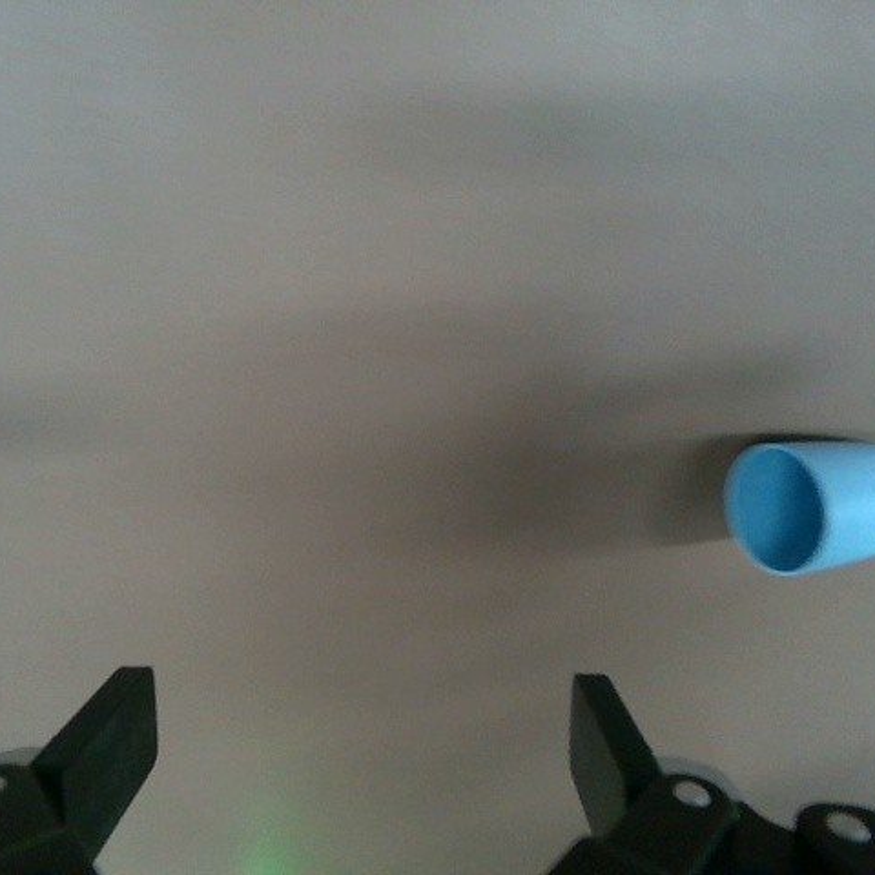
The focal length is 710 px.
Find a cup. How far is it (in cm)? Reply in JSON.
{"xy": [781, 511], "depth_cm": 43.8}
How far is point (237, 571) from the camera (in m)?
0.40
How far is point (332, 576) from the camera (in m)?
0.42
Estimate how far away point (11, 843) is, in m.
0.09
